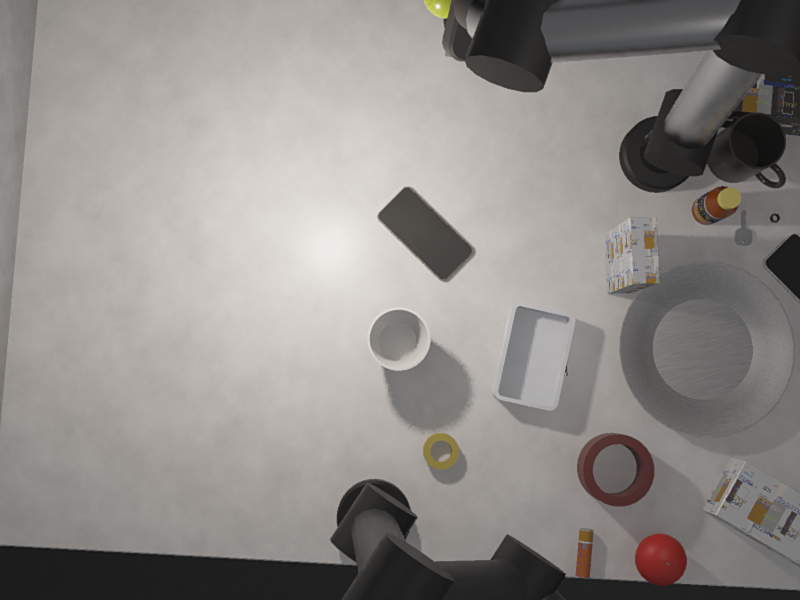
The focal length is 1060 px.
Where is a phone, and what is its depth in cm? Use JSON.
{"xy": [425, 233], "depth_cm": 160.4}
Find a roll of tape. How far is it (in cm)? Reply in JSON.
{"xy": [441, 463], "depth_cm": 156.8}
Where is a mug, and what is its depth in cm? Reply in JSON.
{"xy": [750, 146], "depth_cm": 163.0}
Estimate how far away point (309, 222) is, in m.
1.610
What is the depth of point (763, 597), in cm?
236.6
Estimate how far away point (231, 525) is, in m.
1.572
